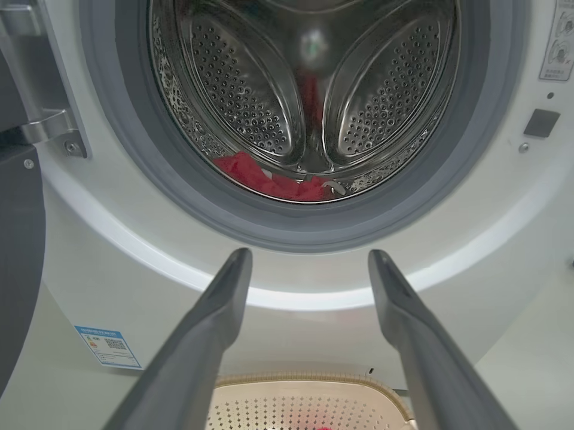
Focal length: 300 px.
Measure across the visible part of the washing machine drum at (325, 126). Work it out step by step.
Actual size ≈ 32.1 cm
Edge pixels: (112, 126), (496, 126)
Size in the image = 496 − 112 = 384 px
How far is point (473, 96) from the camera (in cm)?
22.5
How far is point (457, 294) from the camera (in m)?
0.34
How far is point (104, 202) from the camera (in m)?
0.30
